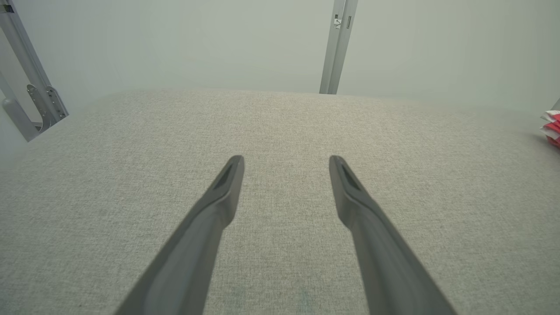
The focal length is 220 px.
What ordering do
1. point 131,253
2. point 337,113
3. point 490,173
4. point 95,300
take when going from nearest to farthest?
point 95,300, point 131,253, point 490,173, point 337,113

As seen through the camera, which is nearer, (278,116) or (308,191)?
(308,191)

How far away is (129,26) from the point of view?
633mm

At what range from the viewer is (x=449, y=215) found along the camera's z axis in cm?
21.2

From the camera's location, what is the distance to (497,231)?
201 mm

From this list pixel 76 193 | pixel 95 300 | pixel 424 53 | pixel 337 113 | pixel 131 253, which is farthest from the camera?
pixel 424 53

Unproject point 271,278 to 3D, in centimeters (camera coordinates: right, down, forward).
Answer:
(-0.6, 9.9, 16.3)

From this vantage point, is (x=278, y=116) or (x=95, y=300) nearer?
(x=95, y=300)

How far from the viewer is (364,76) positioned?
752 mm

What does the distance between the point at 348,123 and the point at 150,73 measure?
70.6 centimetres

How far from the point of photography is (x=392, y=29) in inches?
25.98

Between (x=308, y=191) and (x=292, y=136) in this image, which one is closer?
(x=308, y=191)

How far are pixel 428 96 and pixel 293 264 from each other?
88.2 centimetres

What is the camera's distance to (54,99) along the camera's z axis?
29.08 inches

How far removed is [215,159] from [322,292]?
175 millimetres

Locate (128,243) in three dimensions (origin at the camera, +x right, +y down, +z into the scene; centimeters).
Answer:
(-12.7, 7.8, 17.3)

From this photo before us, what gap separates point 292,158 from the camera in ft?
0.867

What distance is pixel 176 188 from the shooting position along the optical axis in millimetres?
218

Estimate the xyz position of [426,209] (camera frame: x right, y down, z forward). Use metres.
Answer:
(0.151, 0.061, 0.216)

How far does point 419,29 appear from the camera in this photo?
0.659m

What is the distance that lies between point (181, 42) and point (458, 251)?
0.804 m

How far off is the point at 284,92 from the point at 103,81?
704 mm

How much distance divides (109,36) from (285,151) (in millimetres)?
756
